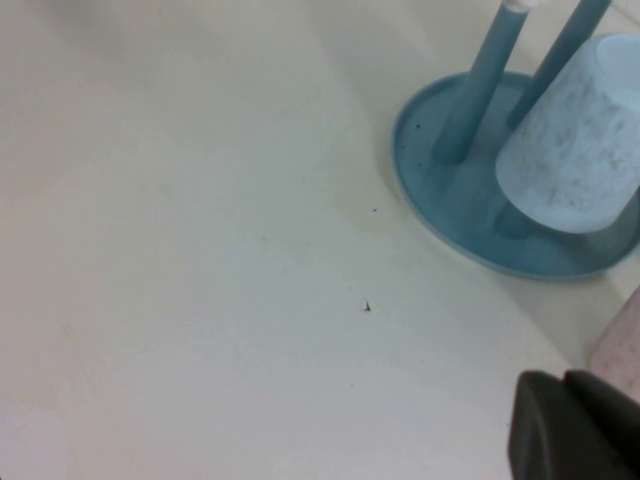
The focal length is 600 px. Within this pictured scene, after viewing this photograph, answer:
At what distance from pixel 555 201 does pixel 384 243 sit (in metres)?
0.109

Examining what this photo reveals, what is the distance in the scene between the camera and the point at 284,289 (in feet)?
1.211

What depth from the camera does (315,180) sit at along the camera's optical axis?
41.8cm

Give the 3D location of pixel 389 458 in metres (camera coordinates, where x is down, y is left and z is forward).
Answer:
(0.109, -0.038, 0.324)

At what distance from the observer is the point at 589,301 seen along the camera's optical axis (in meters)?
0.395

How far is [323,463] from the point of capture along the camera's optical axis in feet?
1.044

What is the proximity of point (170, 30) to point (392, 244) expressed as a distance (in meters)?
0.248

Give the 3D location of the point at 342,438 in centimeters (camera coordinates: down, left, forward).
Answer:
(10.0, -1.3, 32.7)

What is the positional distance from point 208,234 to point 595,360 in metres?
0.243

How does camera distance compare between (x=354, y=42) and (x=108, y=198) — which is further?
(x=354, y=42)

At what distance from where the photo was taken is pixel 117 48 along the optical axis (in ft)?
1.507

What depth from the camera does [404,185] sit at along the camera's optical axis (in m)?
0.420

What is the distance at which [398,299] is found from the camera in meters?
0.377

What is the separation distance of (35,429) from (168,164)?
0.601ft

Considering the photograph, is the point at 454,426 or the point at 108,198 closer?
the point at 454,426

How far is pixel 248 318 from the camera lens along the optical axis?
35.6 centimetres

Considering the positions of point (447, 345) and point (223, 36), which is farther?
point (223, 36)

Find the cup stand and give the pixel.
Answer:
(517, 217)
